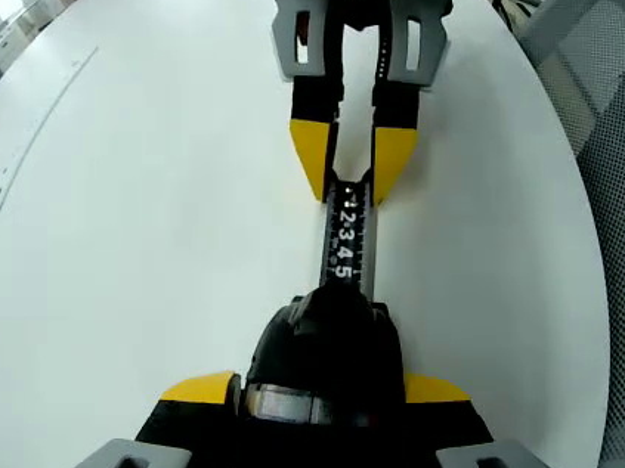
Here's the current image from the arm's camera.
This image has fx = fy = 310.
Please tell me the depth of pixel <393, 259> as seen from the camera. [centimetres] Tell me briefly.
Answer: Pixel <393, 259> lies at roughly 17.7 centimetres from the camera.
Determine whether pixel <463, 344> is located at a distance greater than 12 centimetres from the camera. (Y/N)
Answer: Y
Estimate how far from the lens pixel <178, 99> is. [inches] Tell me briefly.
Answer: Measured from the camera, pixel <178, 99> is 9.7 inches away.
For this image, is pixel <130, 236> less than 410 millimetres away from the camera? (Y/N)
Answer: Y
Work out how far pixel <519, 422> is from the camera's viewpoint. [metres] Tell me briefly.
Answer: Pixel <519, 422> has a depth from the camera of 0.131 metres.
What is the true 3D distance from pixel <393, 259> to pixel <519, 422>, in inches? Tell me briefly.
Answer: In the real scene, pixel <393, 259> and pixel <519, 422> are separated by 5.2 inches, point to point.
